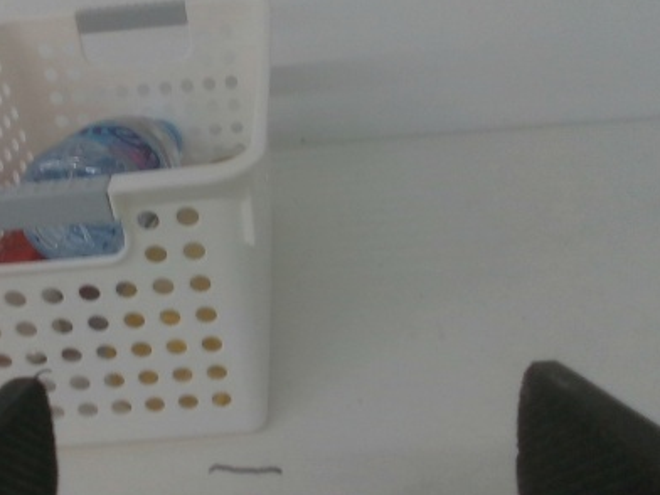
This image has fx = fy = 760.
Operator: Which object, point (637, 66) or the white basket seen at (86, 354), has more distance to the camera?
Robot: Point (637, 66) is more distant.
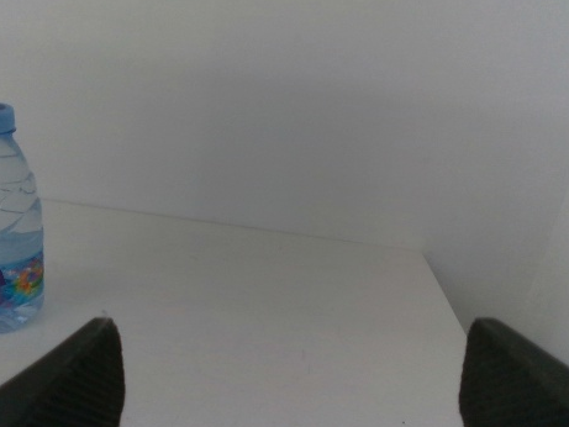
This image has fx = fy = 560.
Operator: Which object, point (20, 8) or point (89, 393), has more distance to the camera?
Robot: Point (20, 8) is more distant.
